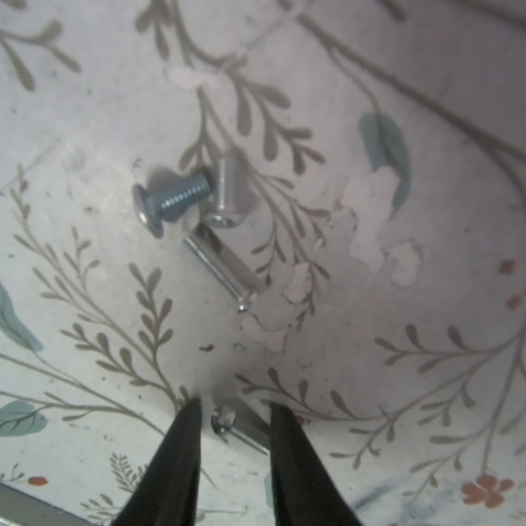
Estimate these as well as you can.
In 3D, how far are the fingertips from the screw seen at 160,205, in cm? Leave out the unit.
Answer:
7
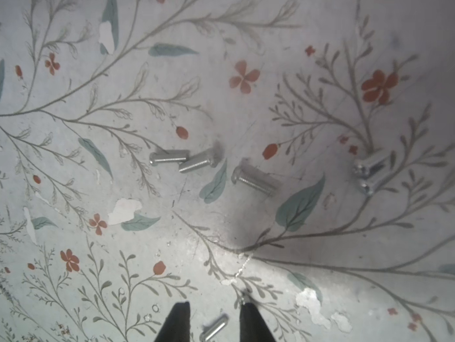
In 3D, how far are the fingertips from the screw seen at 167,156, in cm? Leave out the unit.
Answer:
8
